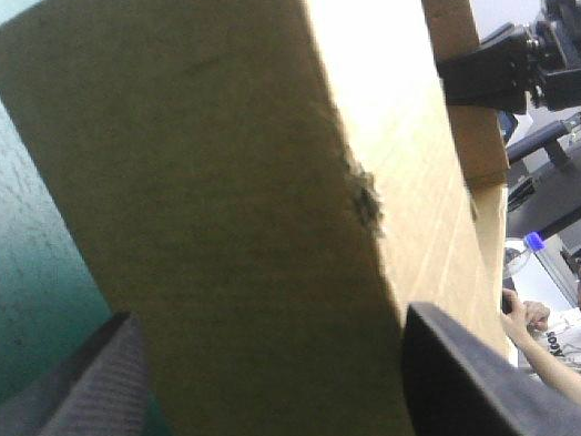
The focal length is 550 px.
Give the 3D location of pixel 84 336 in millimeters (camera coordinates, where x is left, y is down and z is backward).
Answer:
(115, 66, -305)

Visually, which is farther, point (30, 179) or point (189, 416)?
point (30, 179)

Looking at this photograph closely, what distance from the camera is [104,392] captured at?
0.308 ft

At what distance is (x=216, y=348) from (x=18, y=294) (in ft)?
0.62

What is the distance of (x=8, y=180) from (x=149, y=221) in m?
0.23

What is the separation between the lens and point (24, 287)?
0.29 meters

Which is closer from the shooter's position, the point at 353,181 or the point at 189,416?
the point at 353,181

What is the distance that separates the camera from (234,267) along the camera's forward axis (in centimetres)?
13.1

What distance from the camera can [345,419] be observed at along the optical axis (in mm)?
141

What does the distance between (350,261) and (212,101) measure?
0.04 metres

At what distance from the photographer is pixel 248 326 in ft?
0.45

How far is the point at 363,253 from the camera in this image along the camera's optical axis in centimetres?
11.9

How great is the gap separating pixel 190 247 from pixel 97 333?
3.4 centimetres

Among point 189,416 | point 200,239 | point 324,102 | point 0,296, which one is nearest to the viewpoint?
point 324,102

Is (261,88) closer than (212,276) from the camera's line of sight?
Yes

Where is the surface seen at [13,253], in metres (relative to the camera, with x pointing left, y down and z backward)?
(0.152, 0.020, -0.299)

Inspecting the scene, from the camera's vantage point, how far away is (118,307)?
150 millimetres

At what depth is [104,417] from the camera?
0.308 feet

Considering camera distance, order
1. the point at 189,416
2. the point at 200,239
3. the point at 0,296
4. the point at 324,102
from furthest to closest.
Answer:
the point at 0,296, the point at 189,416, the point at 200,239, the point at 324,102

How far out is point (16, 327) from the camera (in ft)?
0.91

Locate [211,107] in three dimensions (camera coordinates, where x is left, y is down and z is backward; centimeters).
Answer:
(1.7, -2.3, -11.3)

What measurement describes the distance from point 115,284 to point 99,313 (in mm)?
192
